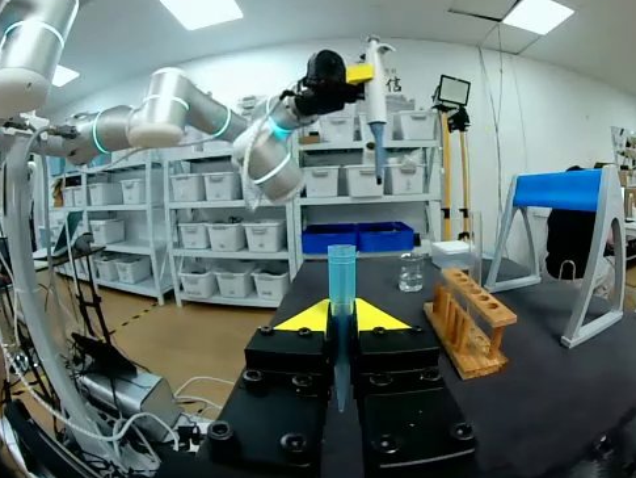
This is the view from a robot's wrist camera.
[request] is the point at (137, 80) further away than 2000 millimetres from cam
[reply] yes
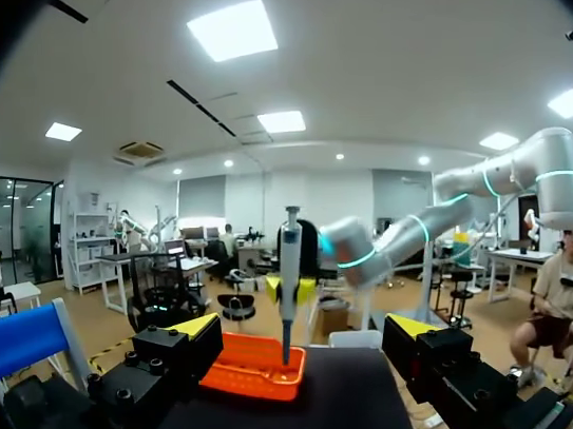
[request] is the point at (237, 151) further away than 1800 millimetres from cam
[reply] yes
